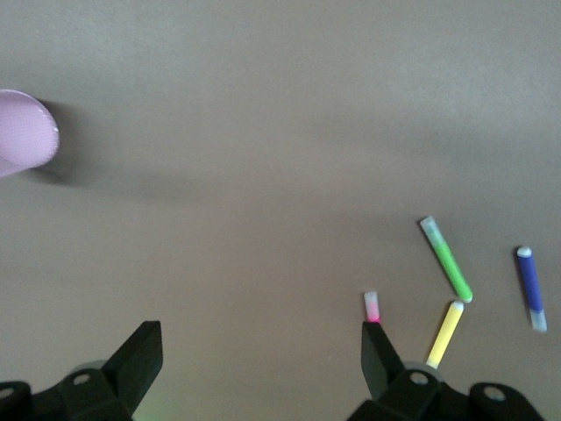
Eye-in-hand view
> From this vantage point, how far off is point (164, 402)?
51.1 cm
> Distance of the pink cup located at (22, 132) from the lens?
31.9 cm
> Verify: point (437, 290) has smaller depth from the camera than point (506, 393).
No
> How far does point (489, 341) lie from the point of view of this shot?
46.9 cm
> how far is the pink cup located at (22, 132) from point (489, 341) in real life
61.1 cm
